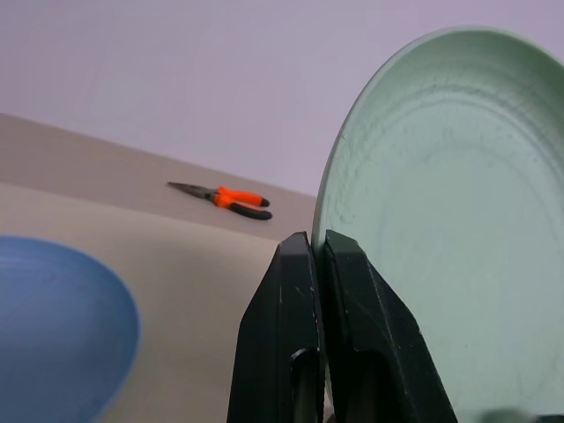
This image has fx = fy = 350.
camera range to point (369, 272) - 2.9 inches
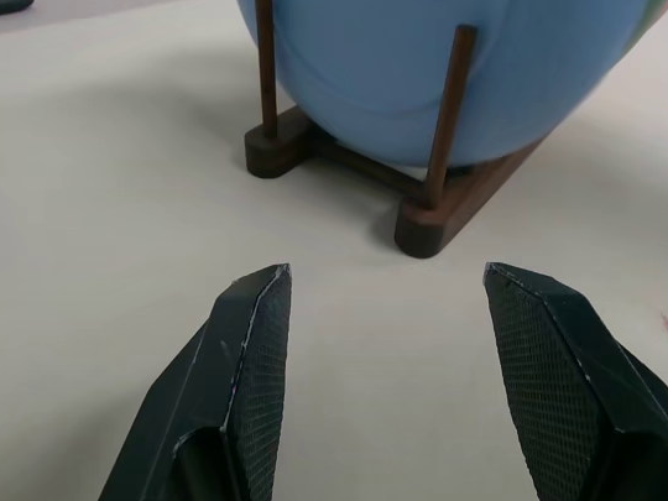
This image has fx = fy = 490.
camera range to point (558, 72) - 6.7 inches
